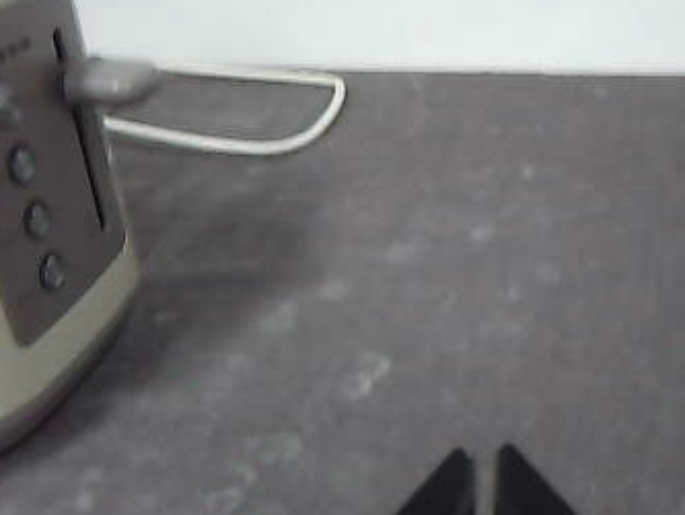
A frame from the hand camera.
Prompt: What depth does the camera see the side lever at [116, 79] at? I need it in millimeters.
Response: Around 349 mm

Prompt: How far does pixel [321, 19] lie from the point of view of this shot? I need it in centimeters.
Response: Around 74.7 cm

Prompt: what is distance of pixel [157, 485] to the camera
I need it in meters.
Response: Around 0.342 m

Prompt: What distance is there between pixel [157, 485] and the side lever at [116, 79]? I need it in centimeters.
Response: Around 14.5 cm

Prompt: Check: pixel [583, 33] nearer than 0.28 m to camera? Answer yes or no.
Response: No

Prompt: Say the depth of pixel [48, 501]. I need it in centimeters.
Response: Around 34.0 cm

